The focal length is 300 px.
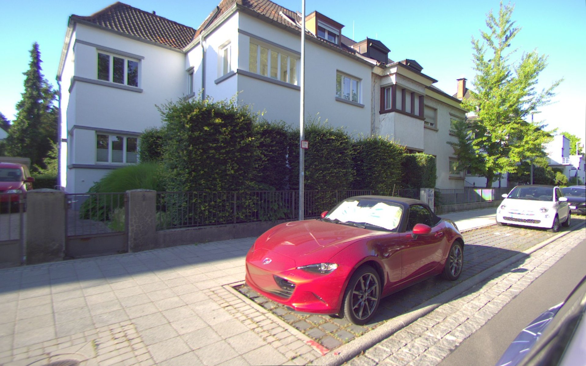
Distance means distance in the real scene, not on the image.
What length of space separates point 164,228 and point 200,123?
2.24 meters

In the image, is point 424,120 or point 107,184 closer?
point 107,184

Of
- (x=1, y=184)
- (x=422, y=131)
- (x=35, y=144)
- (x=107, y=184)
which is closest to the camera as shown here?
(x=107, y=184)

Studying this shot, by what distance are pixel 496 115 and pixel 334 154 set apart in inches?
604

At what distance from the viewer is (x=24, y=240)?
15.4 feet

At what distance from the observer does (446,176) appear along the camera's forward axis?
21.0 m

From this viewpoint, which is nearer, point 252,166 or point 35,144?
point 252,166

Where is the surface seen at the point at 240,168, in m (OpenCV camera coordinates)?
(-1.15, -0.25, 7.22)

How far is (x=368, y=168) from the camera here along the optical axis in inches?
432

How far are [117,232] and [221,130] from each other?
2846 millimetres

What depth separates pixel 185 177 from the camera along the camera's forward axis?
21.0ft

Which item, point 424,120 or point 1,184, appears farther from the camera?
point 424,120

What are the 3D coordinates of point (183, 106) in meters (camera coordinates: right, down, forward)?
(-2.25, -1.50, 6.46)

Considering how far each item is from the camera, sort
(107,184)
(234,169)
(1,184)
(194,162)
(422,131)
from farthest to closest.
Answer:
(422,131) → (1,184) → (107,184) → (234,169) → (194,162)

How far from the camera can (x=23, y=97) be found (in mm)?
32245

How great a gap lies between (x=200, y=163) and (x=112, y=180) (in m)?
2.97

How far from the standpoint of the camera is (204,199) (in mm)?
6661

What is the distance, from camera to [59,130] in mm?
17485

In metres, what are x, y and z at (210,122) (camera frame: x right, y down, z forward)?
(-1.74, -1.22, 6.70)

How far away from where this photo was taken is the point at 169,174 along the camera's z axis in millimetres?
6813

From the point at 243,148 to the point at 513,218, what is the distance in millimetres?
9397

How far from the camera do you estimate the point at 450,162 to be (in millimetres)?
21474

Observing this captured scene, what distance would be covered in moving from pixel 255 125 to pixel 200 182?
2.88 meters
